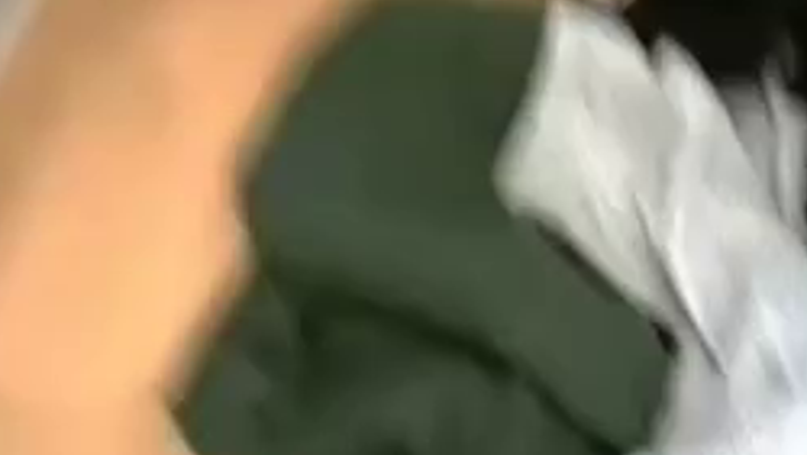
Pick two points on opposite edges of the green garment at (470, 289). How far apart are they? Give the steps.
True size ≈ 16.2 cm
Edges: (256, 173), (664, 395)
Size in the image = √((664 - 256)² + (395 - 173)²) = 464 px
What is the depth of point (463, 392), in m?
0.309
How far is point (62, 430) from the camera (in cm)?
36.9
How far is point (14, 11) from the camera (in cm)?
41.4
